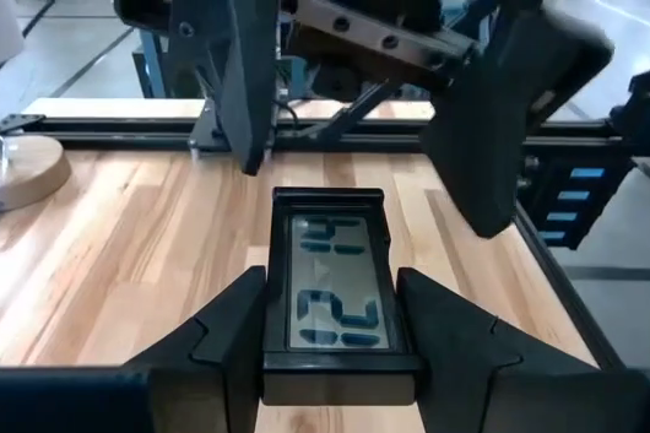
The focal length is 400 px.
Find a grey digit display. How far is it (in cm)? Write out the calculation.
Location: (335, 307)
Edges: (290, 282), (377, 282)
Span in the image = 377 - 290 = 87 px
Physical span ≈ 2.2 cm
Depth = focal length × physical span / span in the image = 400 × 2.2 / 87 = 10.1 cm
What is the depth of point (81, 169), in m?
0.575
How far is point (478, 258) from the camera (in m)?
0.440
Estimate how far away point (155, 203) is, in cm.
51.5
